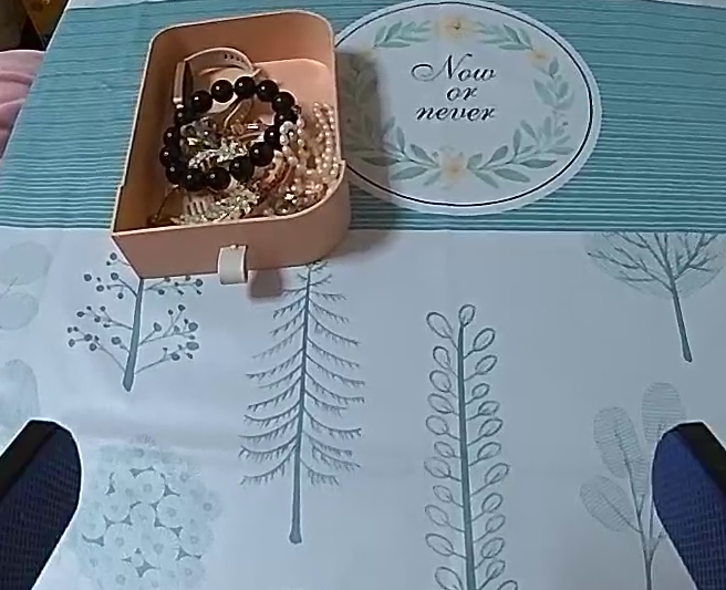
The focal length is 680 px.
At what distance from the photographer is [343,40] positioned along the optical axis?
0.484 meters

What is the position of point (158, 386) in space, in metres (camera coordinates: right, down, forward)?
(-0.113, 0.052, 0.366)

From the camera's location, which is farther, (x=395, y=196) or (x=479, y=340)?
(x=395, y=196)

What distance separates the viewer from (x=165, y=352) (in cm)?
37.5

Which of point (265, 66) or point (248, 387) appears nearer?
point (248, 387)

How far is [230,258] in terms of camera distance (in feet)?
1.204

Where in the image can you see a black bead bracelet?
(221, 140)

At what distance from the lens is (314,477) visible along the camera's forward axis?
339mm

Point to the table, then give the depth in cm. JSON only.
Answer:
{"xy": [695, 350], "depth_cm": 35.6}

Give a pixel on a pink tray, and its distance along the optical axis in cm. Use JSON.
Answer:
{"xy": [186, 252], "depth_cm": 37.4}

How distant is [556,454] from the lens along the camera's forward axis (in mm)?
336

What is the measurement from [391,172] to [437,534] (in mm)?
222

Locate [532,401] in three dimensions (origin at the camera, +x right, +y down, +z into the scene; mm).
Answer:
(89, 57, 350)

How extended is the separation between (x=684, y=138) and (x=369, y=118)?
220 mm

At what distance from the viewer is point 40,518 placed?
0.313 feet

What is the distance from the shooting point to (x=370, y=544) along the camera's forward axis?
0.322 m

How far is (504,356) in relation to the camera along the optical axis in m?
0.363

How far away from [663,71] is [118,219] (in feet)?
1.290

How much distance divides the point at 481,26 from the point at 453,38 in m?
0.027

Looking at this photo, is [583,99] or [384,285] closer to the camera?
[384,285]
